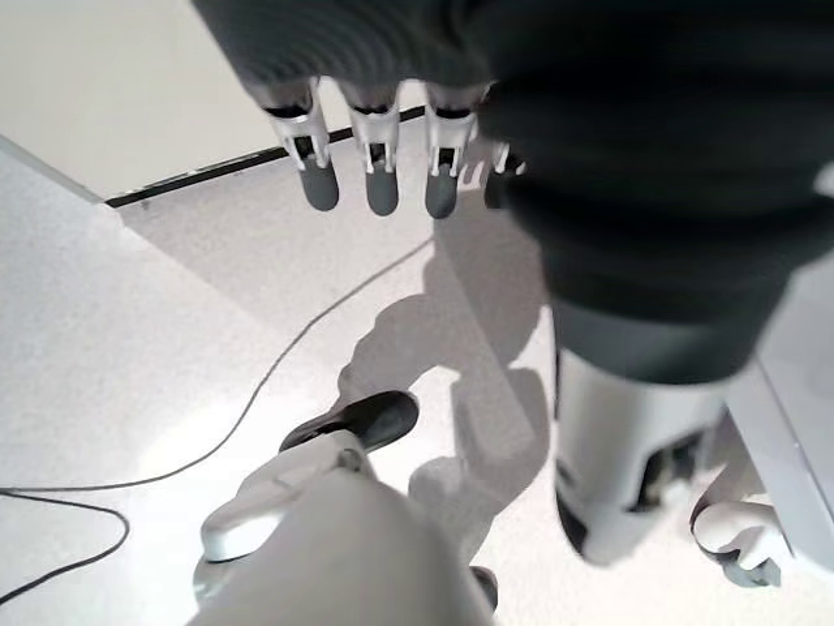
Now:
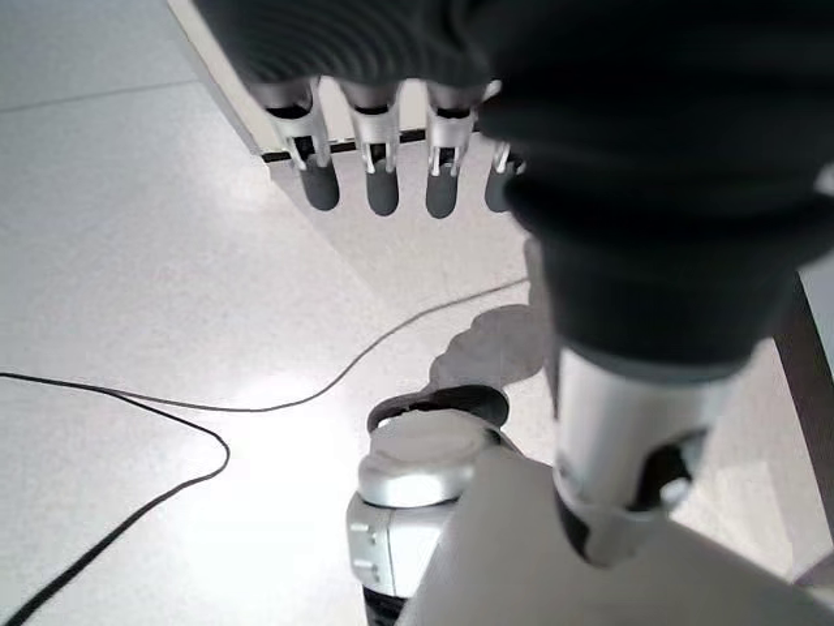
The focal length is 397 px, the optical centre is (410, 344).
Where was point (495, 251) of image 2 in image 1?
[378, 258]
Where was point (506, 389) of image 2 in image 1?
[414, 390]
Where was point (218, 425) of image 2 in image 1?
[119, 501]
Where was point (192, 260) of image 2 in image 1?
[51, 329]
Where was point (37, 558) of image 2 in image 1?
out of view
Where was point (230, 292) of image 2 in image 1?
[102, 355]
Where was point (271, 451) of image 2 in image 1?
[183, 512]
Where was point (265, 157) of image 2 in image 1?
[110, 203]
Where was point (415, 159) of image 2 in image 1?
[281, 177]
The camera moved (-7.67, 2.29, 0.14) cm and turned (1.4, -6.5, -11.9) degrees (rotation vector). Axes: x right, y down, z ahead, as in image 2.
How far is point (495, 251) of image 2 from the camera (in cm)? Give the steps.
In image 1: (378, 258)
Lens distortion: small
Corrected for the turn = (378, 258) rotated by (-1.4, 6.5, 11.9) degrees = (440, 268)
Shift in x = 440 - 495 = -55 px
Pixels from centre = 440 - 410 = 30 px
Depth = (focal length · move right - pixels from centre · move ahead) / shift = (397 · (-7.67) - 30 · 0.14) / (-55) = (-3044.99 - 4.2) / (-55) = -3049.19 / (-55) = 55.4 cm
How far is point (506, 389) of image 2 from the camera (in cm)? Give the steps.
In image 1: (414, 390)
Lens distortion: small
Corrected for the turn = (414, 390) rotated by (-1.4, 6.5, 11.9) degrees = (448, 405)
Shift in x = 448 - 506 = -58 px
Pixels from centre = 448 - 410 = 38 px
Depth = (focal length · move right - pixels from centre · move ahead) / shift = (397 · (-7.67) - 38 · 0.14) / (-58) = (-3044.99 - 5.32) / (-58) = -3050.31 / (-58) = 52.6 cm
